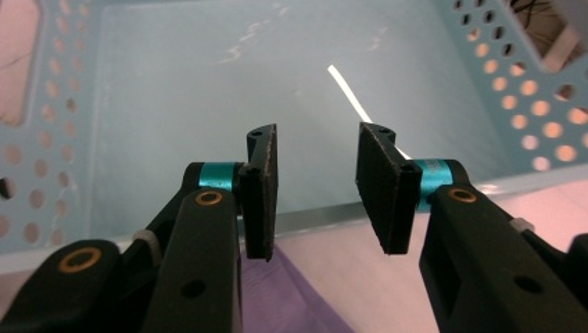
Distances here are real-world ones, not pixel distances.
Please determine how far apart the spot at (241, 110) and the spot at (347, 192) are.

0.087 m

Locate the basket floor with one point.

(194, 83)

